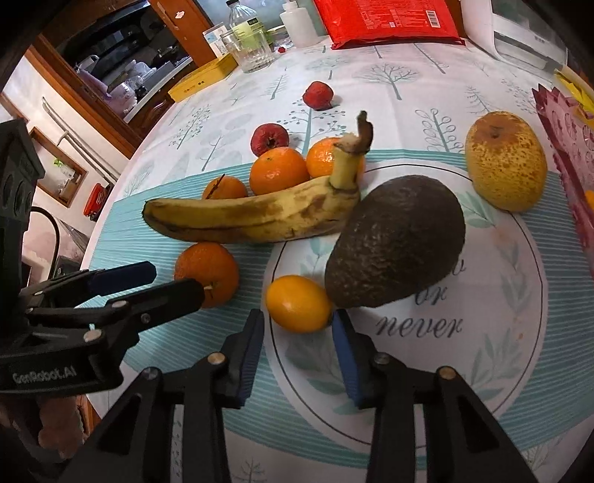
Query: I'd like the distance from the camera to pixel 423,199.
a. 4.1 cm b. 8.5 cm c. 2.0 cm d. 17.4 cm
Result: b.
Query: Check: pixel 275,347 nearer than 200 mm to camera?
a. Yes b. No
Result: a.
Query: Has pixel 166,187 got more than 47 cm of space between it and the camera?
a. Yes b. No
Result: b.
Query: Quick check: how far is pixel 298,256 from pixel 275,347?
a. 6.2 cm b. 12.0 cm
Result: a.
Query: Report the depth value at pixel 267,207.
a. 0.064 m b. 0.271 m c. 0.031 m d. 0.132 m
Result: d.
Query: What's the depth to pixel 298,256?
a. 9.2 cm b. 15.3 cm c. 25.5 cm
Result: b.
